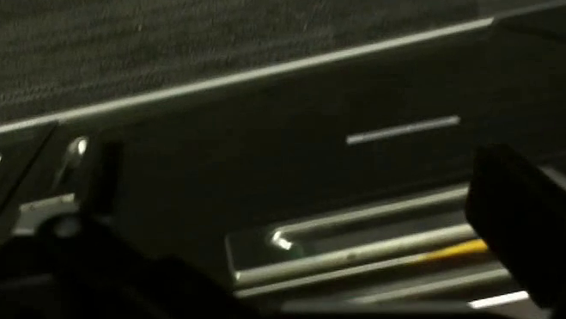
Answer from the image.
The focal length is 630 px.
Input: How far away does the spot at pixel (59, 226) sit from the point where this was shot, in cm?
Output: 10.9 centimeters
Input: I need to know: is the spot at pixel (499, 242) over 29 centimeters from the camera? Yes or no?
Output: No
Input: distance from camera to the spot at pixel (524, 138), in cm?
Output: 48.2 centimeters
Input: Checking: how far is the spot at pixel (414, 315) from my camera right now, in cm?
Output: 10.0 centimeters
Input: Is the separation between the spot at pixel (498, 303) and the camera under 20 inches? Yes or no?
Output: Yes
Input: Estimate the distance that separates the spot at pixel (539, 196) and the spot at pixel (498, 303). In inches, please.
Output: 7.0 inches
